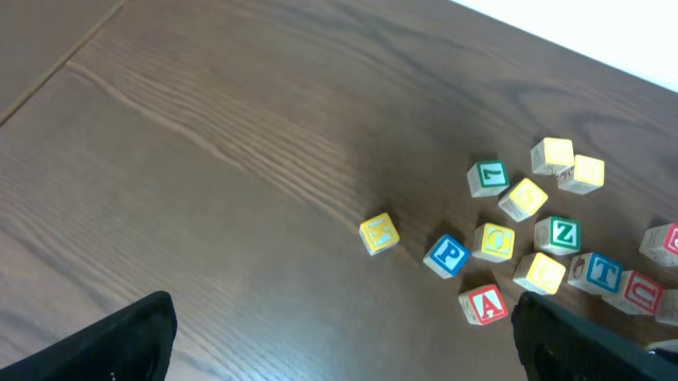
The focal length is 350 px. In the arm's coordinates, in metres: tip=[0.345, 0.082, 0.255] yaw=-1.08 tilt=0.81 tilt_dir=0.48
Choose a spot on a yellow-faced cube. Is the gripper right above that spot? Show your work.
Yellow-faced cube: pixel (379, 236)
Going straight down, the gripper lands at: (335, 315)
Error right in the picture ≈ 0.041 m
Error up in the picture ≈ 0.073 m
Picture right, in the arm's axes = (cos(yaw), sin(yaw)) = (cos(-1.08), sin(-1.08)) = (0.471, -0.882)
Picture up, in the arm's axes = (-sin(yaw), cos(yaw)) = (0.882, 0.471)
Move = error right × picture right + error up × picture up = 0.041 × (0.471, -0.882) + 0.073 × (0.882, 0.471) = (0.084, -0.002) m
Target = tip + move = (0.345, 0.082) + (0.084, -0.002) = (0.429, 0.080) m
Length of the move = √(0.084² + (-0.002)²) = 0.084 m
Lined up (within 0.02 m)? 0.084 ≥ 0.02, so no
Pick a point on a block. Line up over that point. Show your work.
Block: pixel (525, 197)
Going straight down, the gripper lands at: (335, 315)
Error right in the picture ≈ 0.192 m
Error up in the picture ≈ 0.115 m
Picture right, in the arm's axes = (cos(yaw), sin(yaw)) = (cos(-1.08), sin(-1.08)) = (0.471, -0.882)
Picture up, in the arm's axes = (-sin(yaw), cos(yaw)) = (0.882, 0.471)
Move = error right × picture right + error up × picture up = 0.192 × (0.471, -0.882) + 0.115 × (0.882, 0.471) = (0.192, -0.115) m
Target = tip + move = (0.345, 0.082) + (0.192, -0.115) = (0.537, -0.033) m
Length of the move = √(0.192² + (-0.115)²) = 0.224 m
Lined up before moving (within 0.02 m)? 0.224 ≥ 0.02, so no
